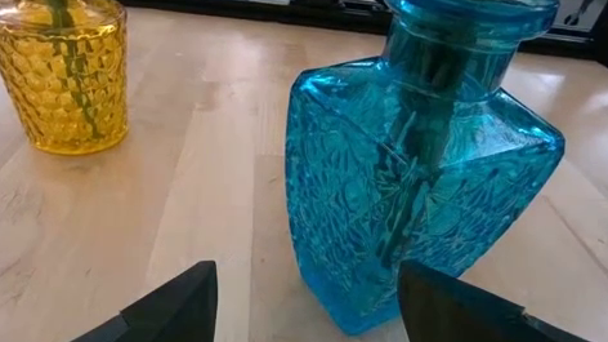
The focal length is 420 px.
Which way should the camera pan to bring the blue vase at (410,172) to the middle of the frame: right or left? right
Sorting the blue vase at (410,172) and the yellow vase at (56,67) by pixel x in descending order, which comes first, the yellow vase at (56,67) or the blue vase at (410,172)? the blue vase
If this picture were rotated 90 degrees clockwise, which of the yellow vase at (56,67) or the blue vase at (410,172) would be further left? the blue vase
